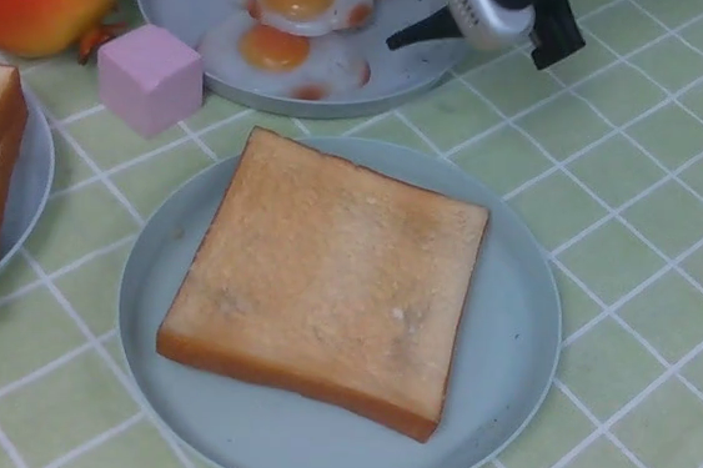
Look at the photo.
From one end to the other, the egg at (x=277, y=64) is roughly 9.6 centimetres.
